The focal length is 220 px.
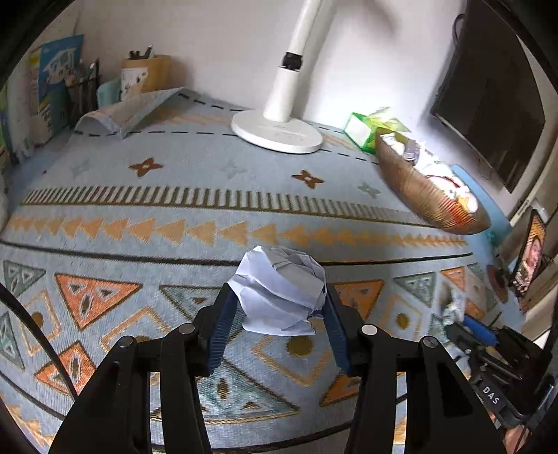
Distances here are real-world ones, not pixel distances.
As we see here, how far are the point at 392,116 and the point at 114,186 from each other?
0.50m

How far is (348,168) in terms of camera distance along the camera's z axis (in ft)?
1.04

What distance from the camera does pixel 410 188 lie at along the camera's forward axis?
0.804 ft

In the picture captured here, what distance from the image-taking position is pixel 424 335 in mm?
144

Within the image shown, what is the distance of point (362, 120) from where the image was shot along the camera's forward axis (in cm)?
39.1

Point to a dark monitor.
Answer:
(488,94)

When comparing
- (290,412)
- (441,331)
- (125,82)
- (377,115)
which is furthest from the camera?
(377,115)

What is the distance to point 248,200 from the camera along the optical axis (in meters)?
0.20

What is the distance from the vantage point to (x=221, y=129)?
0.30 meters

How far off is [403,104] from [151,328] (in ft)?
2.07

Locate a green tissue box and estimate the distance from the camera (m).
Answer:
[366, 127], 0.376 m

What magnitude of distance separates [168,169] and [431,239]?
0.35m

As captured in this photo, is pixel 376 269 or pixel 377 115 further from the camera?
pixel 377 115

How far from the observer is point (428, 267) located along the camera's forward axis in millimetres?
208

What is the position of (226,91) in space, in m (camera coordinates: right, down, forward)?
(-0.101, -0.284, 0.354)

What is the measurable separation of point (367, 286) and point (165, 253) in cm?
16.5

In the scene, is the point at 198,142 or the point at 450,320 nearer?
the point at 450,320

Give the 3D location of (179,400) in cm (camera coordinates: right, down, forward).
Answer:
(-2.6, 4.6, 4.0)

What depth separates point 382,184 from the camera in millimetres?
317
